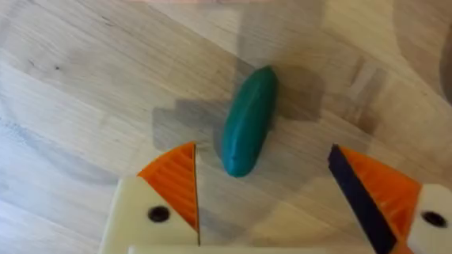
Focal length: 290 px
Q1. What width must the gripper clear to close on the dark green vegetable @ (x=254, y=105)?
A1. I'd put it at 3.1 centimeters.

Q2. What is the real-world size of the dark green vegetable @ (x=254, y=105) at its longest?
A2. I'd guess 9.0 centimeters.

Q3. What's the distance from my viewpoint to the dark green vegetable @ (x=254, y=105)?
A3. It's roughly 20.7 centimeters from the lens.

